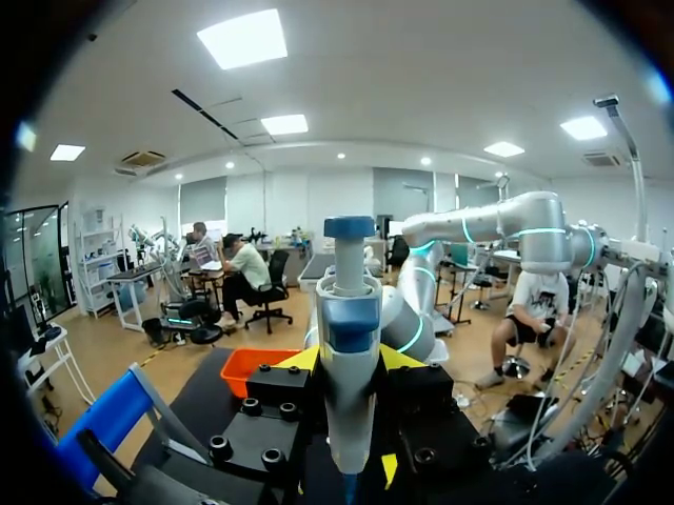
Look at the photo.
[request] I'd like to know which is nearer the camera: point <355, 138> or point <412, 97>.
[reply] point <412, 97>
[request] How far is point <286, 144> beyond point <456, 348> as seen from the camera in m? A rough figure will do. Number only.
[reply] 1.4
[request] Measure the straight-line distance from point <383, 452> to point <355, 138>. I need it in m. A rough figure will do. Number only.
[reply] 4.0
[request] Relative to the camera, is point <383, 452> farther off than point <196, 102>? Answer yes or no.
[reply] No.
